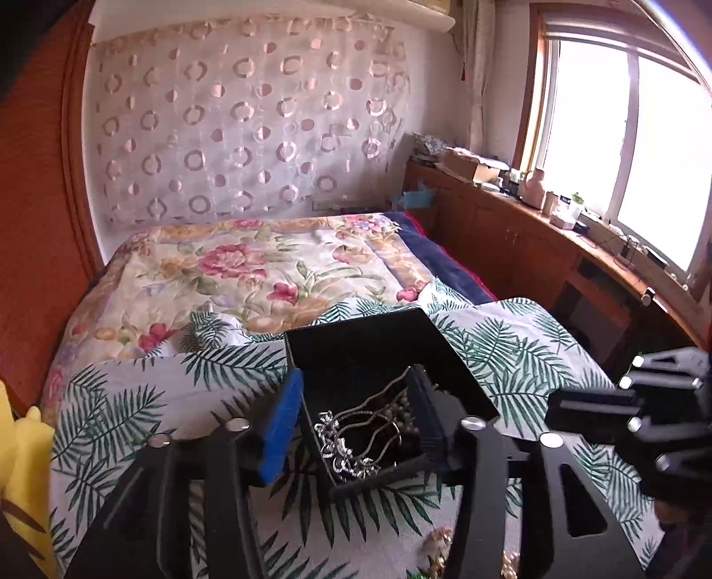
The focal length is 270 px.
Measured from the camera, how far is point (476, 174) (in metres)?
1.42

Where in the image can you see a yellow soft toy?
[22, 468]

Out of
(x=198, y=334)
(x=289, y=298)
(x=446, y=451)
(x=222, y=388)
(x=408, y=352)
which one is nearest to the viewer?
(x=446, y=451)

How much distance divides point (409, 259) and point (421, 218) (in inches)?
33.33

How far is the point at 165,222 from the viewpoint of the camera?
1542mm

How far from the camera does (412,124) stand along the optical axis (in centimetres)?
177.4

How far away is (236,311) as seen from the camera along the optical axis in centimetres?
70.1

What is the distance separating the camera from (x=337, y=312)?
2.250 feet

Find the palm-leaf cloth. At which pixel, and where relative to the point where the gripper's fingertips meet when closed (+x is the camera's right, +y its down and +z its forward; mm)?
(512,356), offset (191, 30, 159)

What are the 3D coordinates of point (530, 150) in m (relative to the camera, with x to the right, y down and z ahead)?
(1.223, -1.068, 1.400)

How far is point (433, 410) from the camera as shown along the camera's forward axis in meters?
0.09

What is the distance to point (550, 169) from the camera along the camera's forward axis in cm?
136.6

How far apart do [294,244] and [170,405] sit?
948mm

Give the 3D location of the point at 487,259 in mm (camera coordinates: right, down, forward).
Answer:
(768, -253, 1458)

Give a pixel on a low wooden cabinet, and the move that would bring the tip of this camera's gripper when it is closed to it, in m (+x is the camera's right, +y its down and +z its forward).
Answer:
(534, 241), offset (0.895, -0.345, 1.002)

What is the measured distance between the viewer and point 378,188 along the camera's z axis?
200.3 cm

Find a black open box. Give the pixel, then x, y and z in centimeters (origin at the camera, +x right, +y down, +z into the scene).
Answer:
[378, 343], at (2.1, 3.6, 24.3)

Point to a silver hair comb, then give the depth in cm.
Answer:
(352, 441), 18.3 cm

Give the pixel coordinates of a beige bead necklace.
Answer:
(403, 412)

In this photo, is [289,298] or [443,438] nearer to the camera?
[443,438]

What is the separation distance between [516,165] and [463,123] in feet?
1.77

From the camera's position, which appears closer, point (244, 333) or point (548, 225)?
point (244, 333)

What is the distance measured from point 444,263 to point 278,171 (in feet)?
4.36
